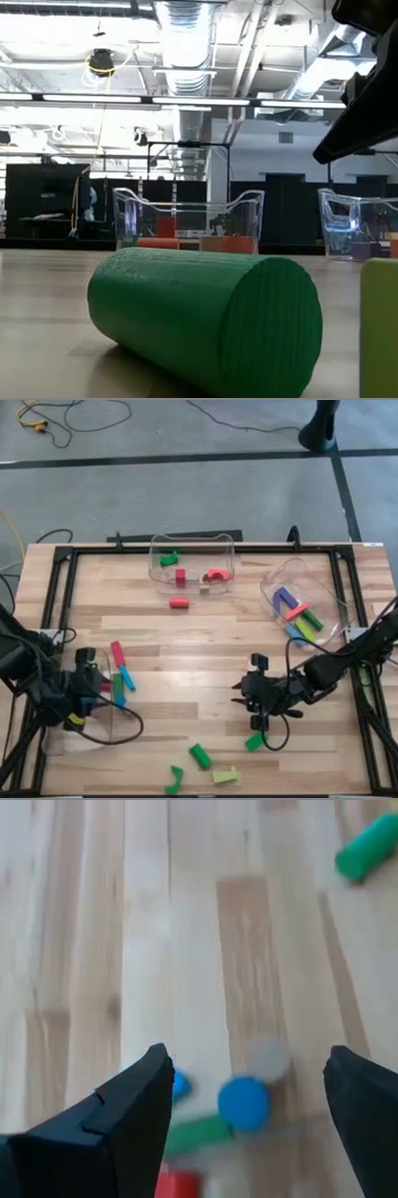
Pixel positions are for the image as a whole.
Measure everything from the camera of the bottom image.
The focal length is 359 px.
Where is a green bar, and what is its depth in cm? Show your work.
Location: (193, 1131)
Edges: (191, 1120), (199, 1148)
Size in pixels = √((199 - 191)² + (1148 - 1120)²) = 29 px
Actual size ≈ 1.9 cm
Distance from the camera = focal length × actual size / size in pixels = 359 × 1.9 / 29 = 23.5 cm
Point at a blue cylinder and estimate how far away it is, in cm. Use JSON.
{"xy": [243, 1101], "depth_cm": 20.7}
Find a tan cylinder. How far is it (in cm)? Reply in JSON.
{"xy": [269, 1060], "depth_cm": 21.5}
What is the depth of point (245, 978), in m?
0.298
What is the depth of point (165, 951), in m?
0.312
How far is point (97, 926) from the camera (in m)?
0.326
